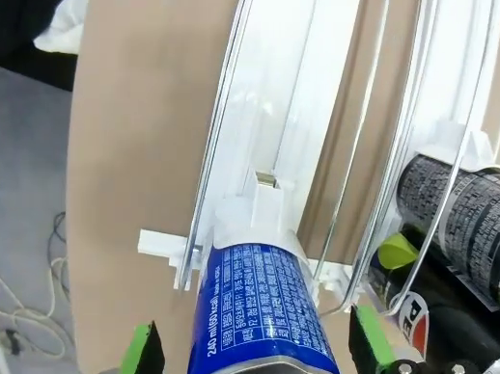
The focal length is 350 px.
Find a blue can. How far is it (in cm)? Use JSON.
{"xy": [263, 333], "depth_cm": 10.4}
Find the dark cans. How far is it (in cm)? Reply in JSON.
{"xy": [470, 229], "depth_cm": 13.9}
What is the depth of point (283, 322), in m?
0.109
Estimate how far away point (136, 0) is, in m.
0.172
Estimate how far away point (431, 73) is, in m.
0.194
